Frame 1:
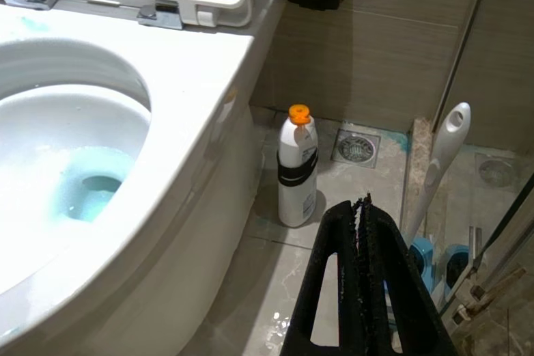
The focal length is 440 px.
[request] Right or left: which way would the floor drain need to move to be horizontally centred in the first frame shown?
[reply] left
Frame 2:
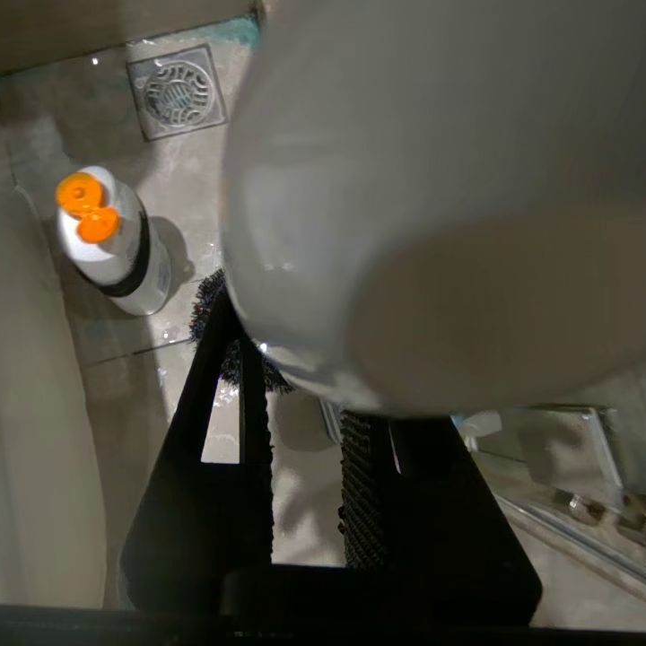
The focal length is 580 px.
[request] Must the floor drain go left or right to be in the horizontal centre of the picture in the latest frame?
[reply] right
